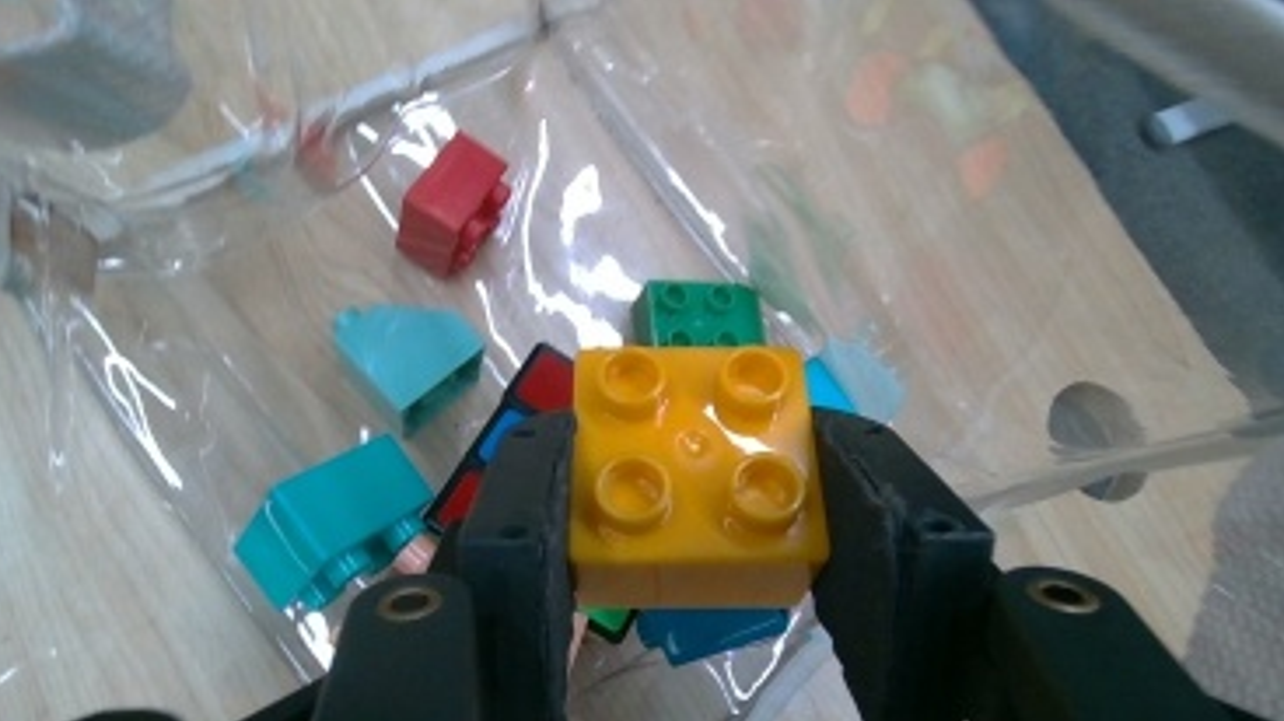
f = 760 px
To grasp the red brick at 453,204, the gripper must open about 3 cm.
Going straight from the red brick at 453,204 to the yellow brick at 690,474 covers 17 cm.
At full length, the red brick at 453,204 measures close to 4 cm.
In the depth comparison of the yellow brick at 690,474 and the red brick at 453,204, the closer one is the yellow brick.
